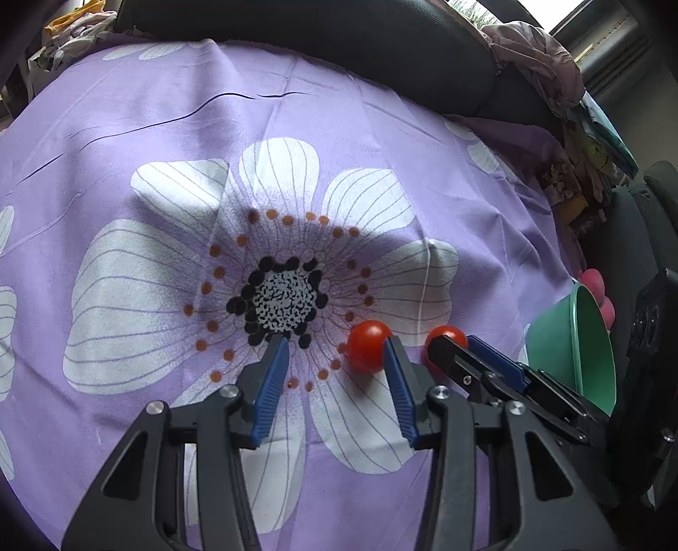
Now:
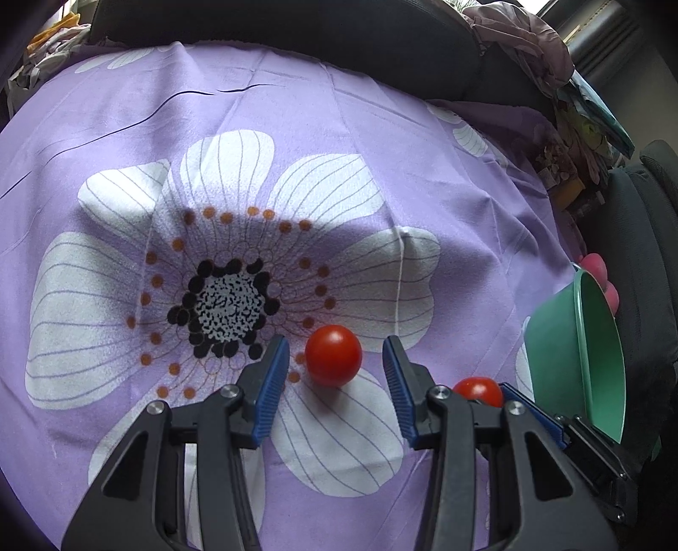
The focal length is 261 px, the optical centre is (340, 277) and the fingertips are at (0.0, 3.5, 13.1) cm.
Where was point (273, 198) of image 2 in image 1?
[325, 206]
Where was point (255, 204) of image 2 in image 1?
[311, 210]
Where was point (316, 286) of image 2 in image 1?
[359, 285]
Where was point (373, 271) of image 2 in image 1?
[405, 275]
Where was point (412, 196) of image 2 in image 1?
[433, 210]
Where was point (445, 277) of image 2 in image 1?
[462, 284]
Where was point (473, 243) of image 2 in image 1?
[485, 255]
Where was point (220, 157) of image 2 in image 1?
[273, 162]
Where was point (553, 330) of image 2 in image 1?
[551, 335]
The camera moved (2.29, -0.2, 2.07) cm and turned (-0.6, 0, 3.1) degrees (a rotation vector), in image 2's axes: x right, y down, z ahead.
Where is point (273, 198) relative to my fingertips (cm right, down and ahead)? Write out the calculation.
In image 1: (325, 206)
Lens distortion: too large to triangulate
Depth by eye ≈ 12.2 cm
Right of the camera ≈ -3.3 cm
Down from the camera ≈ -3.9 cm
Offset = (right, down, depth) - fingertips = (-3.3, -3.9, 12.2) - (0.0, 3.5, 13.1) = (-3.3, -7.4, -0.9) cm
Between the fingers? no
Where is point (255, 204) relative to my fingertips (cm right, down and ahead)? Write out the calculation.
In image 1: (311, 210)
Lens distortion: too large to triangulate
Depth by eye ≈ 11.5 cm
Right of the camera ≈ -4.0 cm
Down from the camera ≈ -3.4 cm
Offset = (right, down, depth) - fingertips = (-4.0, -3.4, 11.5) - (0.0, 3.5, 13.1) = (-4.0, -6.9, -1.6) cm
Between the fingers? no
